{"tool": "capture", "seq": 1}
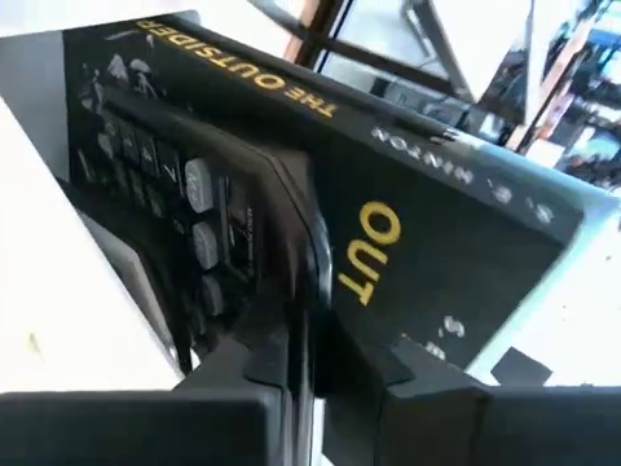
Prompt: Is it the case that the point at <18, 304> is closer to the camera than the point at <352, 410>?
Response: nope

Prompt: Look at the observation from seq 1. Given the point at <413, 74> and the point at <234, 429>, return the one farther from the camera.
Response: point at <413, 74>

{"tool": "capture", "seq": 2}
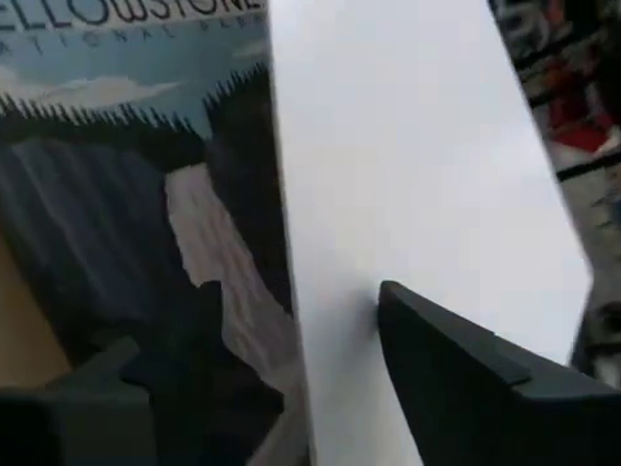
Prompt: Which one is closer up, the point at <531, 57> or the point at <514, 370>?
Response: point at <514, 370>

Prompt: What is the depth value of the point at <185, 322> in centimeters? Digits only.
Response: 7.8

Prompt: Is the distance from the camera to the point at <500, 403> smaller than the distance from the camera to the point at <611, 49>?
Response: yep

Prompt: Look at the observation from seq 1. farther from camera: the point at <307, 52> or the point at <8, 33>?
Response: point at <307, 52>

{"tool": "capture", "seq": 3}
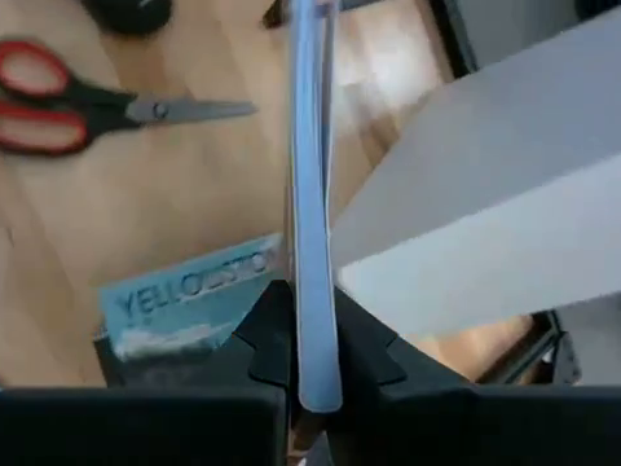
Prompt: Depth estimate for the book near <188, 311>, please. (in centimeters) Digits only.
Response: 28.7

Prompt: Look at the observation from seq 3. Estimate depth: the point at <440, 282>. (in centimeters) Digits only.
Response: 28.7

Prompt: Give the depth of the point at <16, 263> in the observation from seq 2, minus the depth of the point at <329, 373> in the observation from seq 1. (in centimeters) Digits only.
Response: 4.8

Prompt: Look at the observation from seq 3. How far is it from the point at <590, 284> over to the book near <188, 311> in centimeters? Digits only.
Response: 25.3

